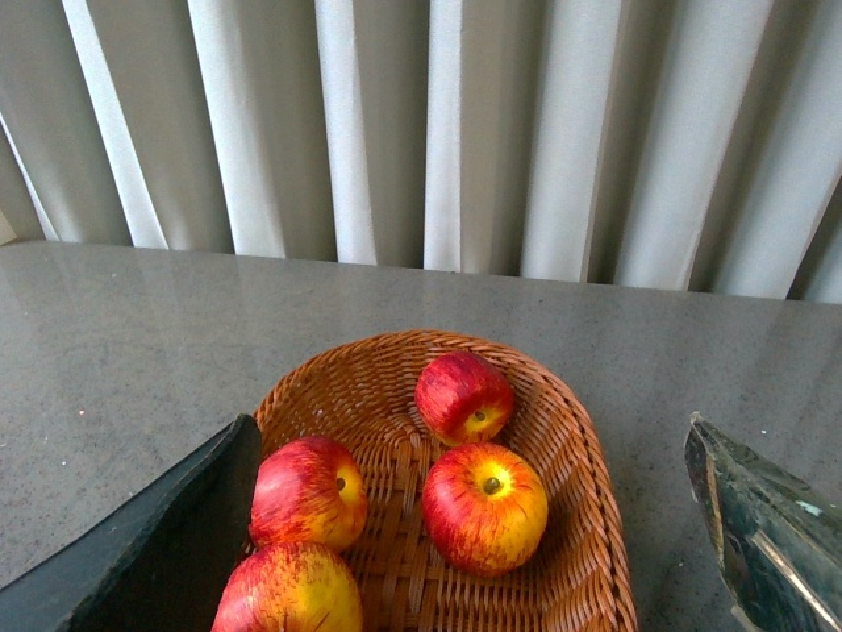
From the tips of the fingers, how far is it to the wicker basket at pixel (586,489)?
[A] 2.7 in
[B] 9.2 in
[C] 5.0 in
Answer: B
